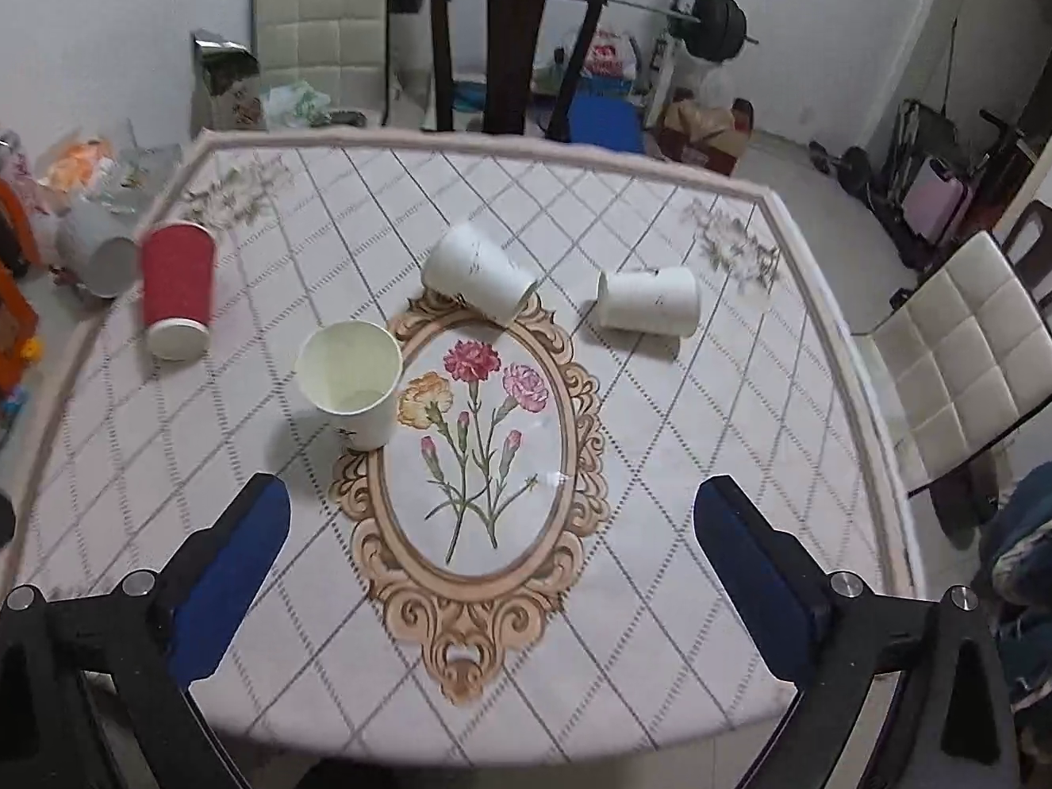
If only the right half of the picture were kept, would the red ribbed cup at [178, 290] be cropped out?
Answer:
yes
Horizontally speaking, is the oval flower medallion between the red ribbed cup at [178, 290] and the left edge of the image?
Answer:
no
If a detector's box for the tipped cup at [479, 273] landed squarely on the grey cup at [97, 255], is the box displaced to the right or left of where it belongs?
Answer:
left
